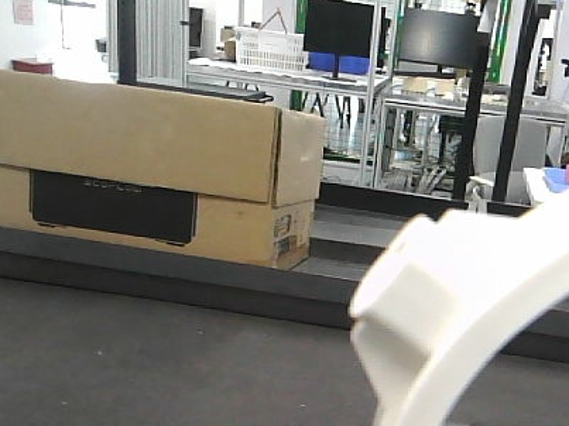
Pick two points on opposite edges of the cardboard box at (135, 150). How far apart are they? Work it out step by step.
Real size: about 21.7 cm
Edges: (122, 243), (144, 88)
Size in the image = sqrt((144 - 122)^2 + (243 - 88)^2) = 157 px
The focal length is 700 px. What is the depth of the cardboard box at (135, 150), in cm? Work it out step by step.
Depth = focal length * real size / size in the image = 700 * 21.7 / 157 = 96.8 cm
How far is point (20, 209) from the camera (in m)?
0.998
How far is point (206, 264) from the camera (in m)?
0.959
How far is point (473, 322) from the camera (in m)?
0.083
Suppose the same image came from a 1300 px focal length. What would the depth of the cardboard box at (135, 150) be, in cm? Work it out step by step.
Depth = focal length * real size / size in the image = 1300 * 21.7 / 157 = 179.7 cm
